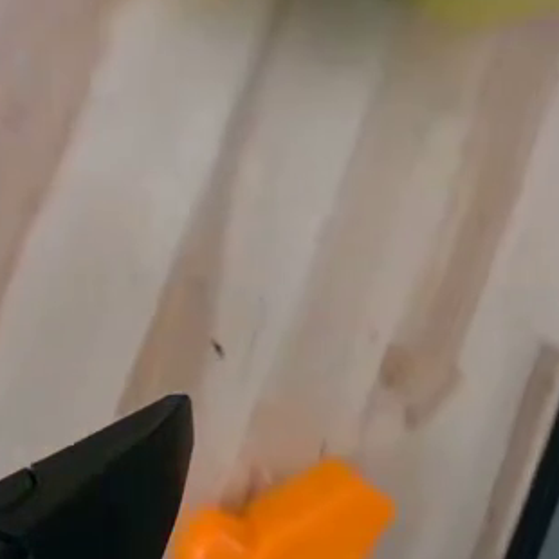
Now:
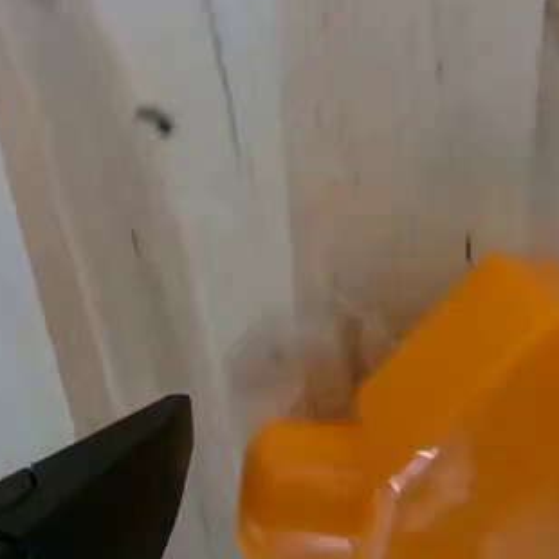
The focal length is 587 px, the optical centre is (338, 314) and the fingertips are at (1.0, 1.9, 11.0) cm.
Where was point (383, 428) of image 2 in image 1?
[257, 525]
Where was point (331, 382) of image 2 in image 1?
[235, 498]
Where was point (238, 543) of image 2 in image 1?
out of view
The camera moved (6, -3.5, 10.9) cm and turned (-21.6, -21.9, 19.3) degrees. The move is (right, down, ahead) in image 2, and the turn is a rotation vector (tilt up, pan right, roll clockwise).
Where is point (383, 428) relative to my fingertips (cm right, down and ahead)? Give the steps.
In image 1: (257, 525)
Lens distortion: small
With the camera's turn undone = (257, 525) rotated by (21.6, 21.9, -19.3) degrees = (518, 276)
Shift in y = 276 - 428 = -152 px
Pixels from centre = 276 - 314 = -38 px
Depth = (focal length * move down - pixels from centre * move ahead) / shift = (587 * (-3.5) - (-38) * 10.9) / (-152) = (-2054.5 - (-414.2)) / (-152) = -1640.3 / (-152) = 10.8 cm
Right of the camera = (x - centre x) * depth / focal length = (383 - 338) * 10.8 / 587 = 0.8 cm
Down from the camera = (y - centre y) * depth / focal length = (428 - 314) * 10.8 / 587 = 2.1 cm
Offset = (right, down, depth) - fingertips = (0.8, 2.1, 10.8) - (1.0, 1.9, 11.0) = (-0.2, 0.2, -0.2) cm
Between the fingers? yes
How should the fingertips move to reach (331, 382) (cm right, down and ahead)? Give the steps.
In image 1: (235, 498)
Lens distortion: small
With the camera's turn undone = (235, 498) rotated by (21.6, 21.9, -19.3) degrees = (489, 259)
Shift in x = 489 - 331 = 158 px
Pixels from centre = 489 - 338 = 151 px
Depth = (focal length * move right - pixels from centre * move ahead) / shift = (587 * 6 - 151 * 10.9) / 158 = (3522 - 1645.9) / 158 = 1876.1 / 158 = 11.9 cm
Right of the camera = (x - centre x) * depth / focal length = (331 - 338) * 11.9 / 587 = -0.1 cm
Down from the camera = (y - centre y) * depth / focal length = (382 - 314) * 11.9 / 587 = 1.4 cm
Offset = (right, down, depth) - fingertips = (-0.1, 1.4, 11.9) - (1.0, 1.9, 11.0) = (-1.1, -0.5, 0.9) cm
Between the fingers? maybe
